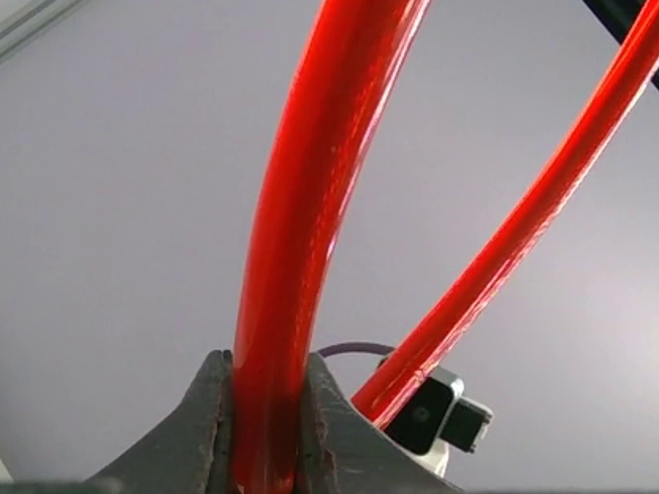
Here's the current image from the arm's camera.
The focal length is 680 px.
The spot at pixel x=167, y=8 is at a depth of 0.92 m.
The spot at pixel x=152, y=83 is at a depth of 0.90 m.
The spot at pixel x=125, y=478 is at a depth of 0.08 m.
